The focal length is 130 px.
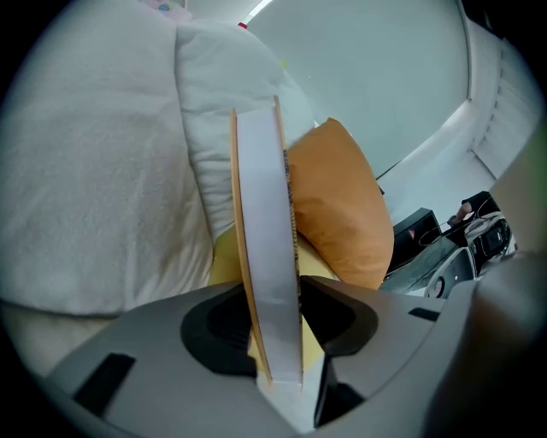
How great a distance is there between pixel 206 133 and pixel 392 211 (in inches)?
84.02

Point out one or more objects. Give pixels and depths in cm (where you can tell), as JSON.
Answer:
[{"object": "ceiling strip", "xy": [258, 8]}, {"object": "book", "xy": [267, 248], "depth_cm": 7.7}]

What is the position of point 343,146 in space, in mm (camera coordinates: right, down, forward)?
(181, -187, 296)

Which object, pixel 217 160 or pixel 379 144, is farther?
pixel 379 144

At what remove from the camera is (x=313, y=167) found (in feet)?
0.764

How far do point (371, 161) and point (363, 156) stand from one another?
106.9 centimetres

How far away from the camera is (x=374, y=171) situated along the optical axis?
119.4 centimetres

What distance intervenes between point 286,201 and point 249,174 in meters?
0.030

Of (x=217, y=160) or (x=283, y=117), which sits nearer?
(x=217, y=160)

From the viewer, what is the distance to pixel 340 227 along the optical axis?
250 mm

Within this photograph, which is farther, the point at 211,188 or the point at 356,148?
the point at 356,148

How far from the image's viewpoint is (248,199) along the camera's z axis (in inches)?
3.11

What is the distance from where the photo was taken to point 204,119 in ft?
0.371

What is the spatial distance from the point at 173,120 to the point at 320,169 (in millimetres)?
238

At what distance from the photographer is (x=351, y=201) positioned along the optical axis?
0.821 feet

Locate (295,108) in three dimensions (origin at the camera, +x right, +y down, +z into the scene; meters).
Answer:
(0.049, -0.262, 0.256)

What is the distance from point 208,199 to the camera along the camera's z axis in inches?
7.15

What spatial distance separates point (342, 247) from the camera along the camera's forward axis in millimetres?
272
